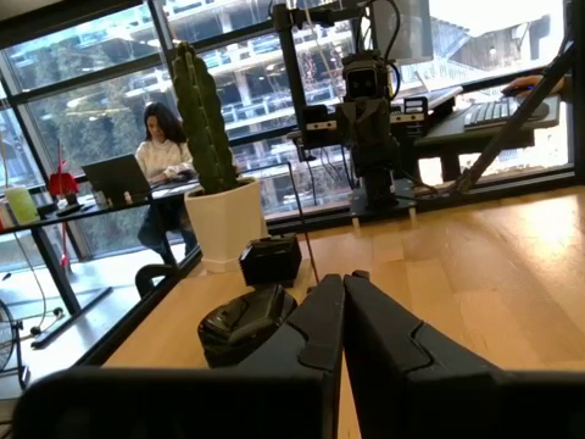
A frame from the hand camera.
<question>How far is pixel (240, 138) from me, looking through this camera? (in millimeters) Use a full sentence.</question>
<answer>Pixel (240, 138) has a depth from the camera of 3384 mm.</answer>
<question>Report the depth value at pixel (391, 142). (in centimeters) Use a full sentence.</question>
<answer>Pixel (391, 142) is at a depth of 71.7 cm.</answer>
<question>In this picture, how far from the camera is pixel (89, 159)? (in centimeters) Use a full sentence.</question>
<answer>Pixel (89, 159) is at a depth of 351.7 cm.</answer>
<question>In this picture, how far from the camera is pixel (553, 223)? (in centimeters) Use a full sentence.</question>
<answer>The camera sees pixel (553, 223) at a depth of 55.8 cm.</answer>
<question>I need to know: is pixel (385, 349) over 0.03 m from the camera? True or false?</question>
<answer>true</answer>
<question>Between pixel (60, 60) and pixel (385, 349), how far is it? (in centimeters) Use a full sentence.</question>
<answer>The distance of pixel (385, 349) from pixel (60, 60) is about 398.5 cm.</answer>
